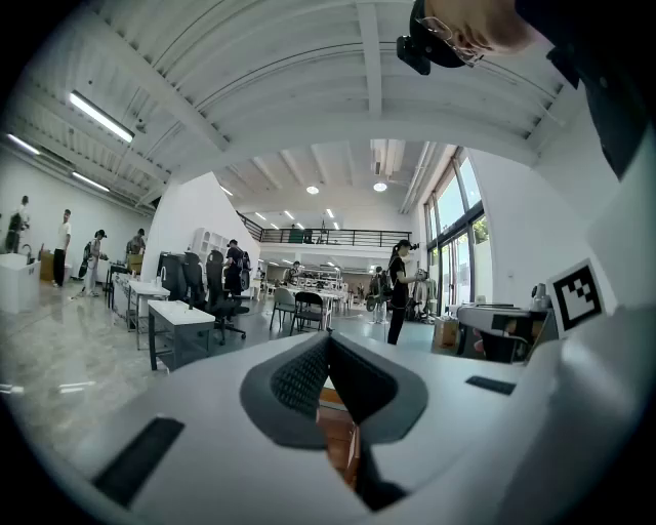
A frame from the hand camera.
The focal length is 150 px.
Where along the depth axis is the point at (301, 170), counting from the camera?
The depth is 6.41 m.

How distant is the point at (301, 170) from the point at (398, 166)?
~4.10 m

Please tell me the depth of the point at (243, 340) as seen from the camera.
The camera is 1.79 m from the point at (243, 340).

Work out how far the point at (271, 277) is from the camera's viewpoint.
Close to 7.22 m.

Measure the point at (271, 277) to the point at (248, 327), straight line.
About 5.08 m apart.

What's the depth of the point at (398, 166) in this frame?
Approximately 4.64 m.

